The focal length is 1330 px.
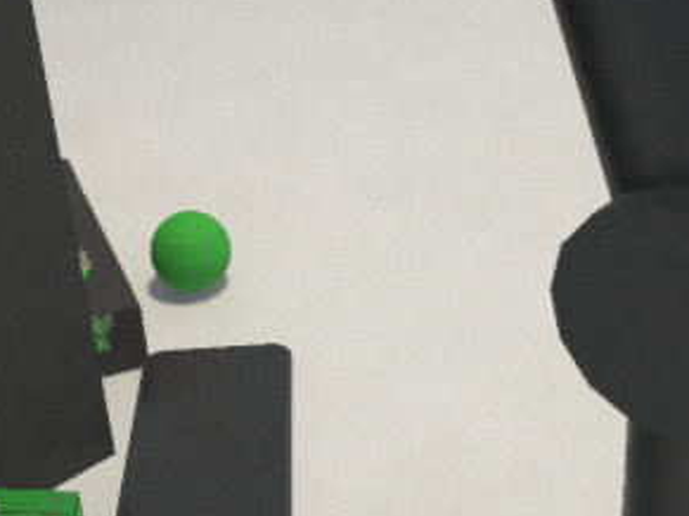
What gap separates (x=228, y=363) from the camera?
0.620 meters

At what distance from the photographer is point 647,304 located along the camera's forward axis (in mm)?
277

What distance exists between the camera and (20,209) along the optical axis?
1.641 feet

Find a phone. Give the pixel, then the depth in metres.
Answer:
[209,458], 0.556 metres

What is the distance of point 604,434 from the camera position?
22.50 inches

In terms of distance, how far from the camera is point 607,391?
0.294m

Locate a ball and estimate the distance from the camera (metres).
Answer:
(190, 252), 0.672 metres

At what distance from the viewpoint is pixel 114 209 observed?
793mm
